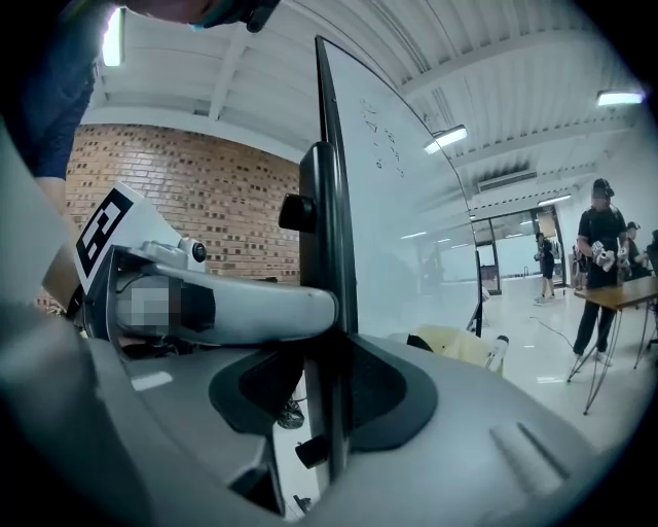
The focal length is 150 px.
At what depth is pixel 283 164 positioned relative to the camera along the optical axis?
1398 millimetres

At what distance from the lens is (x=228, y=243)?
40.36 inches

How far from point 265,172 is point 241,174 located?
0.24 meters

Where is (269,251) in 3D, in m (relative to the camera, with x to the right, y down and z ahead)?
(-0.489, -0.066, 1.237)

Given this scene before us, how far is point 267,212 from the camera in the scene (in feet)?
4.11

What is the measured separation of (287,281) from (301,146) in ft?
5.04

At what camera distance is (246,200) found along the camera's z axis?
1.13m

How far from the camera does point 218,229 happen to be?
0.98 metres

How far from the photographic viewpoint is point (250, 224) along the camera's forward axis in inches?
45.09

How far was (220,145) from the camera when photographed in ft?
3.21

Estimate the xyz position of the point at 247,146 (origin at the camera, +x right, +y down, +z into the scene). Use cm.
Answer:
(-75.1, -104.2, 114.4)

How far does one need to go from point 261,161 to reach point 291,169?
32.4cm

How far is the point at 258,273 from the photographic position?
115.4cm

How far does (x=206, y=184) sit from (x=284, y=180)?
710 mm

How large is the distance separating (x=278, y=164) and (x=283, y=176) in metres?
0.14

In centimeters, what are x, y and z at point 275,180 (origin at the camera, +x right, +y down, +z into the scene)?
(-50.6, -74.3, 132.4)

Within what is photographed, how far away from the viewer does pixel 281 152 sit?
1390 mm
